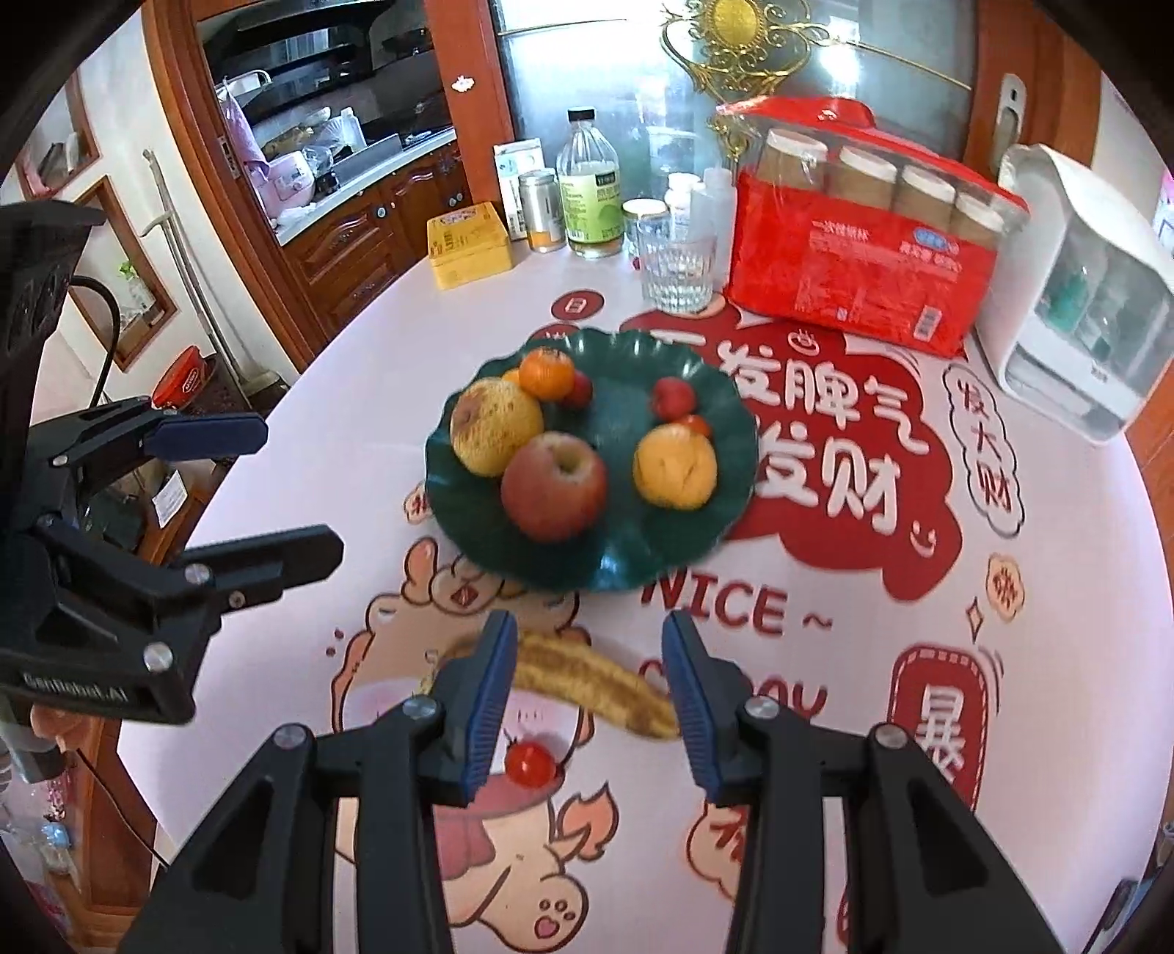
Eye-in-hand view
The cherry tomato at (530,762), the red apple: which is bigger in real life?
red apple

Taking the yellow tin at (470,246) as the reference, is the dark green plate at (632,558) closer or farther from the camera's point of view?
closer

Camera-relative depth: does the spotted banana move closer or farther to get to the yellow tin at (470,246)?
farther

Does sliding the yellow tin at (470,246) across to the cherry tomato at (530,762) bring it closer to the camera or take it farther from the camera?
closer

